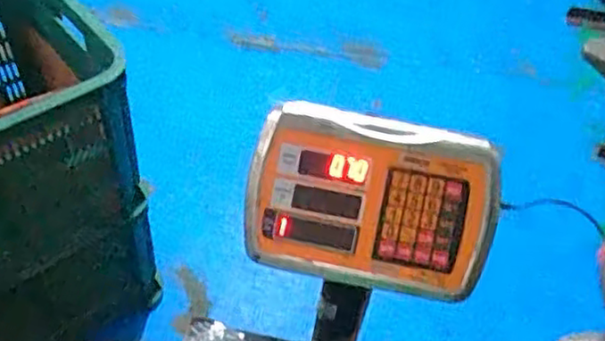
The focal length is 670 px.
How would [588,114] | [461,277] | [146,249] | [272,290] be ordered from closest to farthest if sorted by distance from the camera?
[461,277] < [146,249] < [272,290] < [588,114]

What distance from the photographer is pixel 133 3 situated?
1.88 meters

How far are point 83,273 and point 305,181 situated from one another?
1.845 feet

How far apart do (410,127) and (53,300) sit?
697mm

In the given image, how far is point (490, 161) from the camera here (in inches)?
25.90

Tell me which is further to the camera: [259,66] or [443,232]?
[259,66]

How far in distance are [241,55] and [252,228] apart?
48.31 inches

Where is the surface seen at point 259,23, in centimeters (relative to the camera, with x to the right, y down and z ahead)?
(-12.4, -42.0, 192.2)

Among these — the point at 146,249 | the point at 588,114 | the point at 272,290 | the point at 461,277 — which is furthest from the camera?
the point at 588,114

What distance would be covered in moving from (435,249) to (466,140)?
111 mm

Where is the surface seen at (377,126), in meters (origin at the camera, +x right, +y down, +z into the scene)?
(0.074, -0.044, 0.667)

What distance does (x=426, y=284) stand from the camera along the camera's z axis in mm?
662

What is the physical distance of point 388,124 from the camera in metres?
0.67

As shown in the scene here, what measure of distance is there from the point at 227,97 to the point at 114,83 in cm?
103.8

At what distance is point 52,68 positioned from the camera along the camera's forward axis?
1074 mm

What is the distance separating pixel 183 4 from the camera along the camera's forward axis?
184.5 centimetres

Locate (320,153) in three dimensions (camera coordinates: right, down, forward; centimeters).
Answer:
(1.8, -1.6, 65.9)

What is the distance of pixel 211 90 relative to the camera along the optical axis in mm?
1870

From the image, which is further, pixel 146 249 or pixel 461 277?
pixel 146 249

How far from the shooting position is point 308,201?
667 millimetres

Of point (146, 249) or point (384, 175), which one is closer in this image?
point (384, 175)

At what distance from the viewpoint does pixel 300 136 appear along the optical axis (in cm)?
65.5

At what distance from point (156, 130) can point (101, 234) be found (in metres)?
0.93
